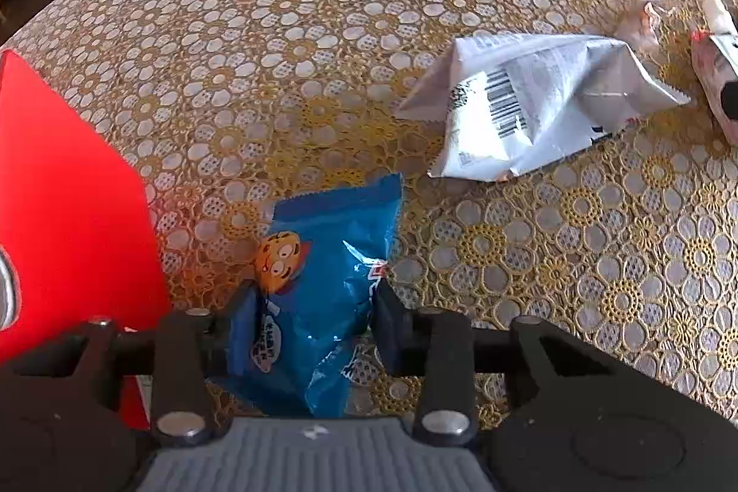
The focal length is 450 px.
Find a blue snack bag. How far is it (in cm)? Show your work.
Location: (320, 261)
Opposite edges: (254, 270), (370, 305)
Span in the image = √((370 − 254)² + (305 − 270)²) = 121 px
Real span ≈ 3.9 cm
Depth = focal length × real span / span in the image = 450 × 3.9 / 121 = 14.5 cm
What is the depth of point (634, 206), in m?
0.163
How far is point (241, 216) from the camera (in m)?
0.206
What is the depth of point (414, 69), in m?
0.223
